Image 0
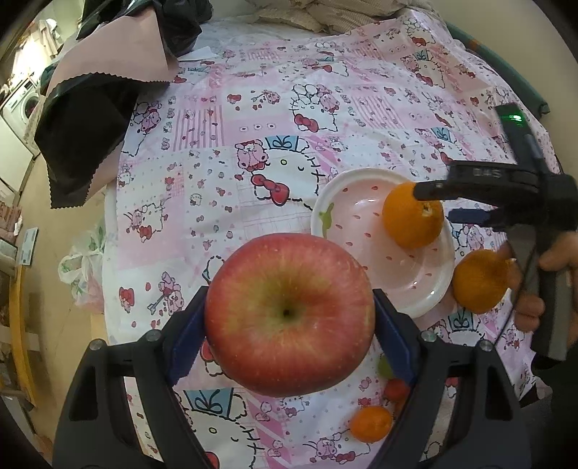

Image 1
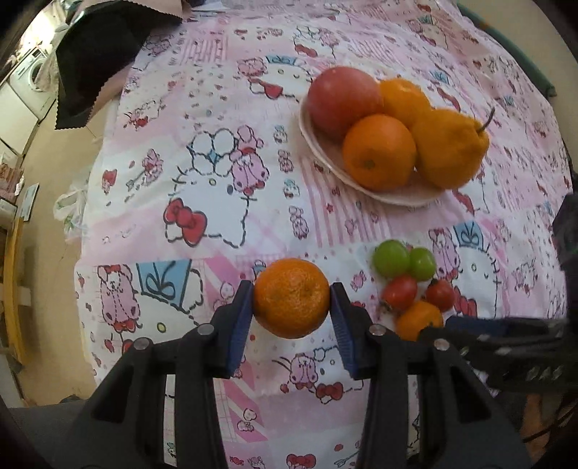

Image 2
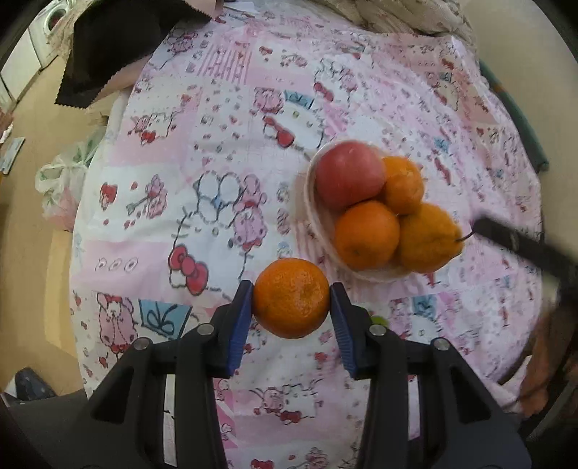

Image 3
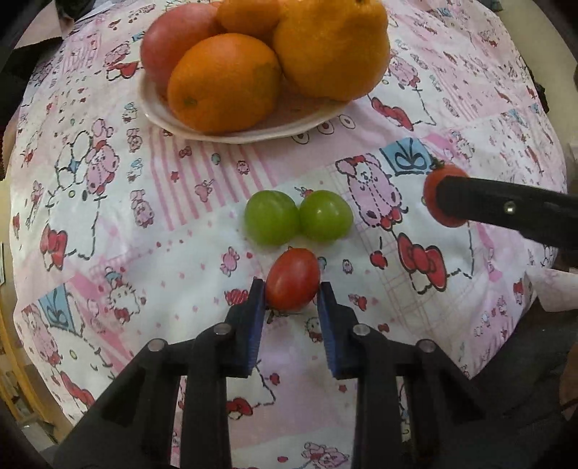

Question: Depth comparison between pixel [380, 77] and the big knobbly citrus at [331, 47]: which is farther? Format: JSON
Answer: {"estimate": "pixel [380, 77]"}

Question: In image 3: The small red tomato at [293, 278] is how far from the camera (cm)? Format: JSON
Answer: {"estimate_cm": 11}

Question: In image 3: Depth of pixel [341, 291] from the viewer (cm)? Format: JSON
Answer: {"estimate_cm": 14}

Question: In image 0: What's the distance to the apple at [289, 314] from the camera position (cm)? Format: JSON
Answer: {"estimate_cm": 9}

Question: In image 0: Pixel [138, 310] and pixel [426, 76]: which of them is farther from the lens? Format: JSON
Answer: {"estimate": "pixel [426, 76]"}

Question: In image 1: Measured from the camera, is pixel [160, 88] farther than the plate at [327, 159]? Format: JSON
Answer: {"estimate": true}

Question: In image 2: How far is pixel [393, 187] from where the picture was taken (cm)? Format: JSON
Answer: {"estimate_cm": 21}

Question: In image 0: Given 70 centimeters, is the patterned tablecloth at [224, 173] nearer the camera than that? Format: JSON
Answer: {"estimate": true}

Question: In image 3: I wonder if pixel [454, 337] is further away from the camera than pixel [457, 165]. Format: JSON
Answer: {"estimate": false}

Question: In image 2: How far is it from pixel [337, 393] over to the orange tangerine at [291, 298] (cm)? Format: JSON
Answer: {"estimate_cm": 19}

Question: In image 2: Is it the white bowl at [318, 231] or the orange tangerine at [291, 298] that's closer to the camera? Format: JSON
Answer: {"estimate": "orange tangerine"}

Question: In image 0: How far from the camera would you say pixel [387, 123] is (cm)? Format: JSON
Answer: {"estimate_cm": 36}

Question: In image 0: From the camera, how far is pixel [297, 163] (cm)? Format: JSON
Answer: {"estimate_cm": 30}

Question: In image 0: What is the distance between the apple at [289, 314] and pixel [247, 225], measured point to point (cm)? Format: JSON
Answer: {"estimate_cm": 18}

